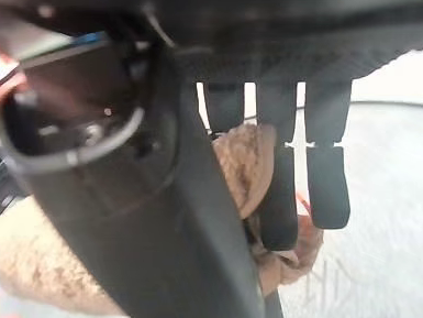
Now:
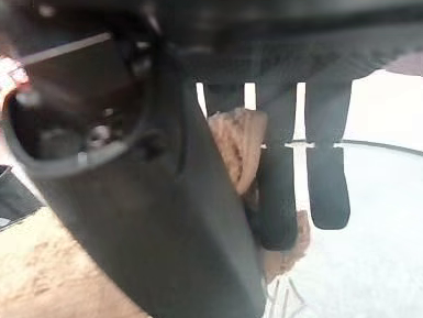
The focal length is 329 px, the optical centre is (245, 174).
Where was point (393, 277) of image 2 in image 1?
[410, 219]
